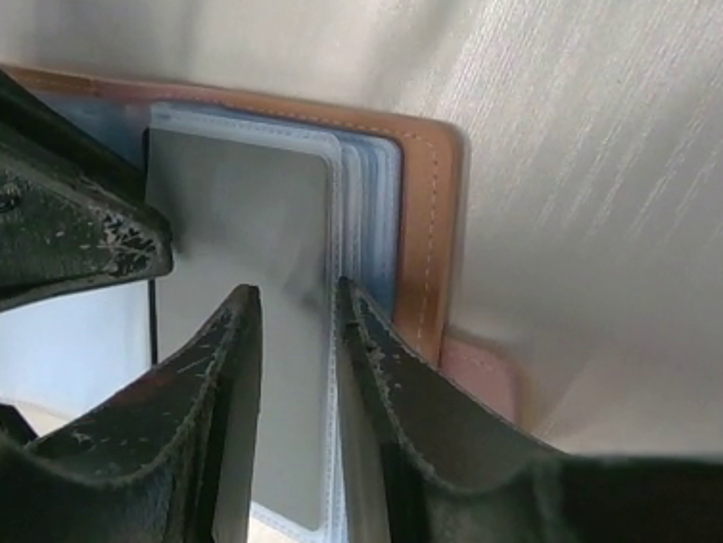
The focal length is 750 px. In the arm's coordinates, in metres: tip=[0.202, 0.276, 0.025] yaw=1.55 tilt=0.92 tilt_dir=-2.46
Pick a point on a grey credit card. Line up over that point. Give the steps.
Grey credit card: pixel (248, 206)
Where the gripper would land: (320, 291)
Gap right in the picture ≈ -0.020 m
Gap up in the picture ≈ 0.015 m
Picture right, in the arm's axes = (cos(yaw), sin(yaw)) = (cos(1.55), sin(1.55)) = (0.021, 1.000)
Picture up, in the arm's axes = (-sin(yaw), cos(yaw)) = (-1.000, 0.021)
Move = gap right × picture right + gap up × picture up = -0.020 × (0.021, 1.000) + 0.015 × (-1.000, 0.021) = (-0.015, -0.020) m
New position = tip + move = (0.202, 0.276) + (-0.015, -0.020) = (0.187, 0.256) m
Length of the move = √((-0.015)² + (-0.020)²) = 0.025 m
Lined up before the move (within 0.02 m)? 0.025 ≥ 0.02, so no
